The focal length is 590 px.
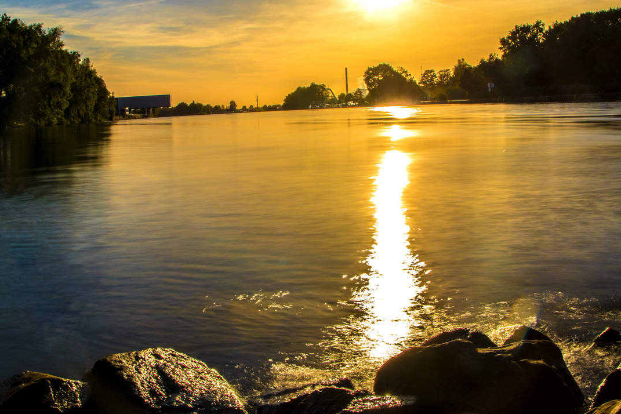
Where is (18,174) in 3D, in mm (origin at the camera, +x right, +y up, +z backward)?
(-8419, 952, -17030)

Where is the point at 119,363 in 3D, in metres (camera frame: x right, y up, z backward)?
(-1.15, -0.94, -3.60)

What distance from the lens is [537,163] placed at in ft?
49.3

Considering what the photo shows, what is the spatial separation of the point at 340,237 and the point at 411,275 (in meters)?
1.80

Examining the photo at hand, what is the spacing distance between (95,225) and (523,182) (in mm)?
8112

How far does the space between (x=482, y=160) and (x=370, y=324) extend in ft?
39.9

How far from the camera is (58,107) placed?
258 feet

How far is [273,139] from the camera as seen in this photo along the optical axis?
31.0m

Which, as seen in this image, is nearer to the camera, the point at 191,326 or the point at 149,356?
the point at 149,356

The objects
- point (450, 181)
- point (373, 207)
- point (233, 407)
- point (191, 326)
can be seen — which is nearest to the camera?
point (233, 407)

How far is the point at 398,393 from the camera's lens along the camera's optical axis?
3466 millimetres

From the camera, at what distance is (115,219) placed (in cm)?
953

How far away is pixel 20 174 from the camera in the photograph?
17.0 meters

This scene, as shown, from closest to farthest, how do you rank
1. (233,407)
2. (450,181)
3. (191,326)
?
(233,407)
(191,326)
(450,181)

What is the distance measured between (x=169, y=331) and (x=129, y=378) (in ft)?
4.46

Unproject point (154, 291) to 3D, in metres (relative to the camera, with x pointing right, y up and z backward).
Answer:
(-1.53, -0.83, -5.83)

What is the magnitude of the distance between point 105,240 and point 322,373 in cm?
499

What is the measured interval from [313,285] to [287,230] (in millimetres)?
2470

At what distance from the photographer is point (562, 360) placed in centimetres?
374

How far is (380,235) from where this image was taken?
308 inches

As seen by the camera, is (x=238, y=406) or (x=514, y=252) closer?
(x=238, y=406)

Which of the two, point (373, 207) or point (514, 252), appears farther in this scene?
point (373, 207)

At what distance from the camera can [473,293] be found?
551 centimetres
